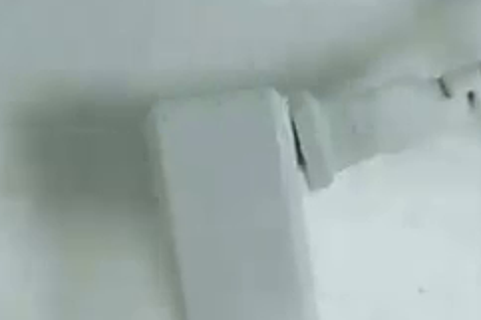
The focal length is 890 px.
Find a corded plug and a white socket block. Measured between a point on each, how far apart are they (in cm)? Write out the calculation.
Corded plug: pixel (384, 118), depth ≈ 16.5 cm
White socket block: pixel (237, 265), depth ≈ 16.0 cm
Difference across the image ≈ 3.8 cm
Depth difference = 16.5 - 16.0 = 0.5 cm
Total distance = √(difference across the image² + depth difference²) = √(3.8² + 0.5²) = 3.8 cm
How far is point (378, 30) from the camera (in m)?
0.164
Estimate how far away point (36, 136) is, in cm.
14.8
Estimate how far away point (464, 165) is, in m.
0.171
